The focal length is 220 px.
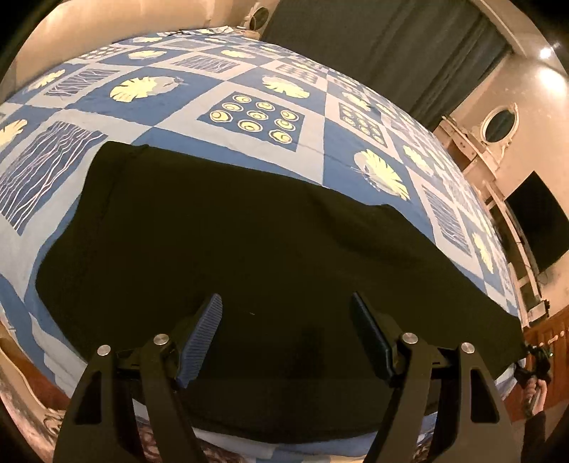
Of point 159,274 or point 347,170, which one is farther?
point 347,170

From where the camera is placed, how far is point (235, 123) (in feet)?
0.863

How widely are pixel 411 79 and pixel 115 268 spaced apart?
3.263 metres

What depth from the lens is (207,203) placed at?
15.9 centimetres

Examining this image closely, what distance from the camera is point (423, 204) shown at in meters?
0.361

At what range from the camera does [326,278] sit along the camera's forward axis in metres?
0.161

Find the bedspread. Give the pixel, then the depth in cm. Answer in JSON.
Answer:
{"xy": [249, 89], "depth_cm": 35.8}

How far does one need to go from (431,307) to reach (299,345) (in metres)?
0.162

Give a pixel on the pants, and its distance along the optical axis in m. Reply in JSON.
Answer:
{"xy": [249, 242], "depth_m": 0.155}

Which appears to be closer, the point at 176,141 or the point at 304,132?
the point at 176,141

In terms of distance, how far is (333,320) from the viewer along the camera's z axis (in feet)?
0.467

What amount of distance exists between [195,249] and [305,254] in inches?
3.19

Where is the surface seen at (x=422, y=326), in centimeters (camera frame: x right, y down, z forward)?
(13.6, 8.8, 17.2)

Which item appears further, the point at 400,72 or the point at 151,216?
the point at 400,72

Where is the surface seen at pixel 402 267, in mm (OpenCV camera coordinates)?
(121, 31, 200)

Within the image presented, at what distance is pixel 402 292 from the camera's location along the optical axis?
18.4 cm

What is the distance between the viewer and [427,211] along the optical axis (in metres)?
0.354

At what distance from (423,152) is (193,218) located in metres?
0.830

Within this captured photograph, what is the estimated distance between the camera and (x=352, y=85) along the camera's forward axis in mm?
904
